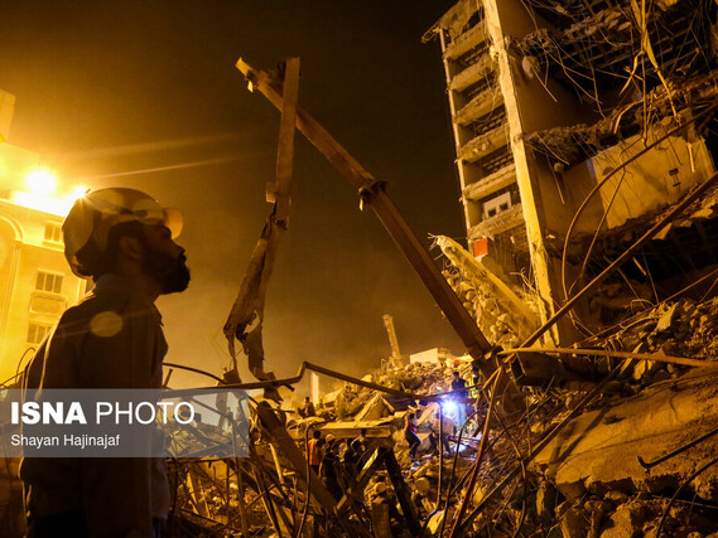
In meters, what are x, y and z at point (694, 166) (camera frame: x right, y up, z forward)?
(8.37, 2.55, 10.73)

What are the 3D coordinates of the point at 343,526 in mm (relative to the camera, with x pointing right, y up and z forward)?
(-123, -2169, 3712)

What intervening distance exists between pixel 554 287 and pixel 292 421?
8.53 meters

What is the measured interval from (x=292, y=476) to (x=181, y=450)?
1.42 m

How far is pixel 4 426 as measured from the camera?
4572 mm

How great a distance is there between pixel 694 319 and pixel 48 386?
6.25m

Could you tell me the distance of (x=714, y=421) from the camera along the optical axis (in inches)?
122

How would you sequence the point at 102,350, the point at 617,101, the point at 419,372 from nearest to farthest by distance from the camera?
the point at 102,350 < the point at 617,101 < the point at 419,372

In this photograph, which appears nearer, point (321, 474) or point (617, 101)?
point (321, 474)

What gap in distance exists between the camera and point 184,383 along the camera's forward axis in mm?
56742

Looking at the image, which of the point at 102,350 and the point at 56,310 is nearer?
the point at 102,350

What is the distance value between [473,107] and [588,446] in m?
26.3

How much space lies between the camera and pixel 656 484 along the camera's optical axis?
293 centimetres

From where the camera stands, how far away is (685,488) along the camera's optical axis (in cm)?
281

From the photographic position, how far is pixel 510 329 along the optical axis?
13288 millimetres

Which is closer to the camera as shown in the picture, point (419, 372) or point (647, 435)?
point (647, 435)

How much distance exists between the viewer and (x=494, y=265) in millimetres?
19245

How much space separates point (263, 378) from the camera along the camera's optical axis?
10.00 ft

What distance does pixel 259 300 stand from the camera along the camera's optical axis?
3235 millimetres

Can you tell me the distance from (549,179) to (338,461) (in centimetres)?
1271

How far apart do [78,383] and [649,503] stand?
3474mm

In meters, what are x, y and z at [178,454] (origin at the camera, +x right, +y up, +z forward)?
(-1.84, -1.90, 4.56)

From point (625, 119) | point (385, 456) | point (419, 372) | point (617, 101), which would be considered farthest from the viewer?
point (419, 372)
